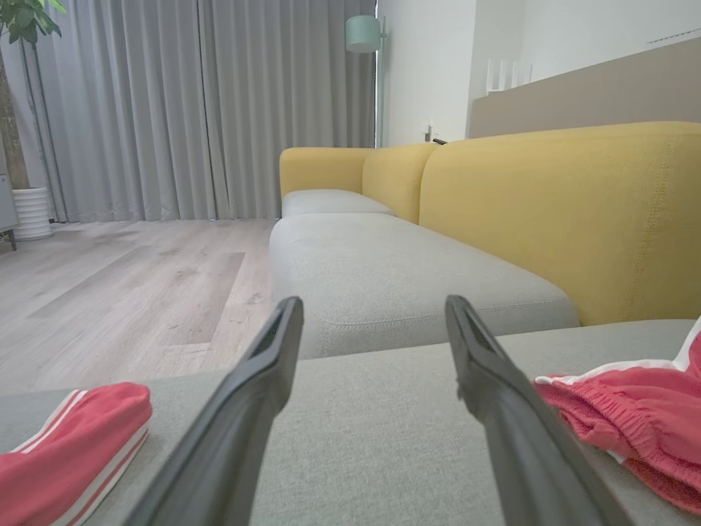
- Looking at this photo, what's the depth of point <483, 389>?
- Somewhere near 7.7 cm.
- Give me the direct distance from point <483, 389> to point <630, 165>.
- Roughly 77.0 cm.
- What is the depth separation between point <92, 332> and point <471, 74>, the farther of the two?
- By about 48.8 cm.
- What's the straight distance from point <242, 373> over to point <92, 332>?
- roughly 148.0 cm
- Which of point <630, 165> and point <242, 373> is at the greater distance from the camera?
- Point <630, 165>, I'd say.
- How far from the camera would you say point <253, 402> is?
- Estimated at 7.1 cm.
